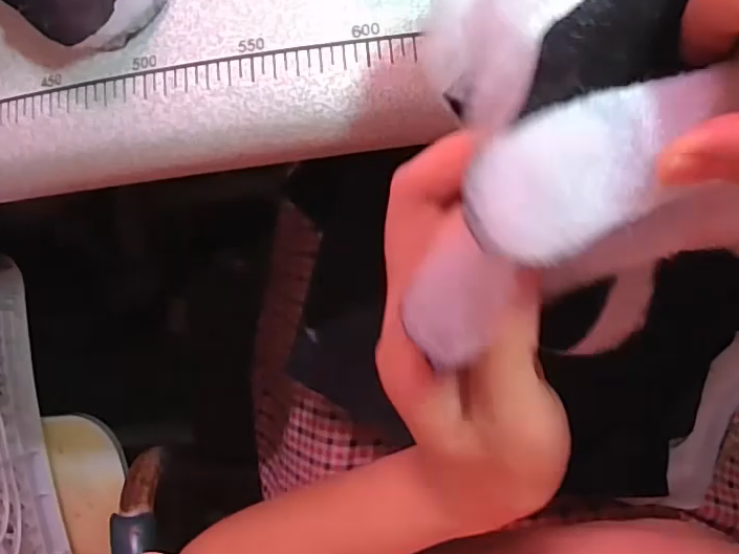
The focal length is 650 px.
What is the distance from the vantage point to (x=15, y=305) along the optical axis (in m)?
0.50

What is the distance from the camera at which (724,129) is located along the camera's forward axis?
0.379ft

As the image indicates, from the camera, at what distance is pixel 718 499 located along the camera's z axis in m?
0.35

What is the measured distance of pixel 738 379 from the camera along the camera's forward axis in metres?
0.31

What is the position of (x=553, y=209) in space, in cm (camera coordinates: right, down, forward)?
(3.7, -1.4, 12.7)

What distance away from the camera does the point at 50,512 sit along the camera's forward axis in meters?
0.49

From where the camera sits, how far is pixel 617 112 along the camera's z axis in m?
0.13

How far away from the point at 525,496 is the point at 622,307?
0.221 ft

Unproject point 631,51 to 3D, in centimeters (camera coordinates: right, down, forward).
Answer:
(6.4, -5.5, 14.2)

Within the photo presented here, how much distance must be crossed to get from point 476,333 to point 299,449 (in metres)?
0.32

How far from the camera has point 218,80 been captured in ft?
0.87

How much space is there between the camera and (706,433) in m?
0.31

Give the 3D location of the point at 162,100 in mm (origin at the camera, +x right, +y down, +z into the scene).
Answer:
(-94, -73, 266)

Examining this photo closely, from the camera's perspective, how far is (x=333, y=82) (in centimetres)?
26.3
